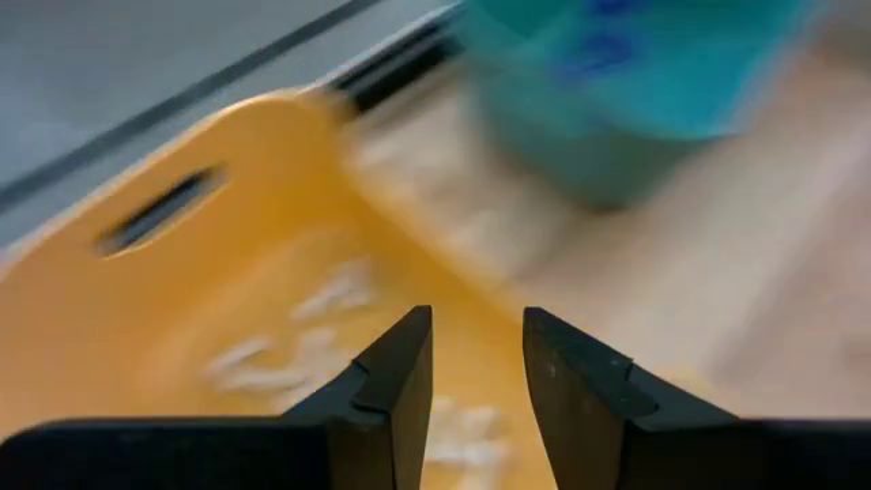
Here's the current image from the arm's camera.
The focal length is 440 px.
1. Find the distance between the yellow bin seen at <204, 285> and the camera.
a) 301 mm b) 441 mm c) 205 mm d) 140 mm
c) 205 mm
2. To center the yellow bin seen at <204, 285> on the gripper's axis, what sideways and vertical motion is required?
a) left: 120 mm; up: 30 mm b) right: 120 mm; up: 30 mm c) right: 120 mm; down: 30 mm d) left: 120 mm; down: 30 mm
d) left: 120 mm; down: 30 mm
